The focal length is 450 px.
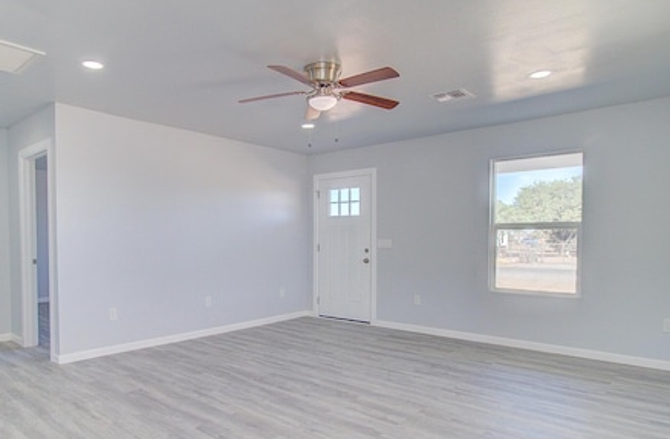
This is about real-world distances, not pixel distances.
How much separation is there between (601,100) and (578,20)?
6.46 feet

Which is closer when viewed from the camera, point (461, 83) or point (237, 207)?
point (461, 83)

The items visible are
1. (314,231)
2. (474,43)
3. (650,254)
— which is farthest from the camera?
(314,231)

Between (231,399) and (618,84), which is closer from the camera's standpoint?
(231,399)

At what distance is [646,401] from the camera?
11.5 ft

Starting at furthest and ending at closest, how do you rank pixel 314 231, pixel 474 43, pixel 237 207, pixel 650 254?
pixel 314 231 → pixel 237 207 → pixel 650 254 → pixel 474 43

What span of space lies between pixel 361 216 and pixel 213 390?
369cm

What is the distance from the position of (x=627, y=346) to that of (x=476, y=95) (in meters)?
2.85

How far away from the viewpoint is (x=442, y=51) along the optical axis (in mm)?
3253

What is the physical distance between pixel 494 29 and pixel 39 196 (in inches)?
331

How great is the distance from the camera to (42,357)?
4.27 m

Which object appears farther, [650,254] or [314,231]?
[314,231]

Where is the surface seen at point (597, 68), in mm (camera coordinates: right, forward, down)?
(1940, 3680, -1112)

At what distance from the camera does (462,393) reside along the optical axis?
140 inches

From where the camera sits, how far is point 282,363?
4.33m

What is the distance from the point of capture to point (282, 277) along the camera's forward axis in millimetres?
6635

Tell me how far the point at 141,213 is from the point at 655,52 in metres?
4.70

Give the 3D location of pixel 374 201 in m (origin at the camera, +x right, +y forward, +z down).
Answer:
(0.52, 6.43, -0.24)

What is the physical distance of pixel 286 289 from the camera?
6714mm

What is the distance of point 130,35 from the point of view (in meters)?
2.84

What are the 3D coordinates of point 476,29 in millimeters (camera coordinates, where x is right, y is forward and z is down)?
(849, 2962, -1147)

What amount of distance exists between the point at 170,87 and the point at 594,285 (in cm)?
449

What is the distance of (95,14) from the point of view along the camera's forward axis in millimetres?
2561
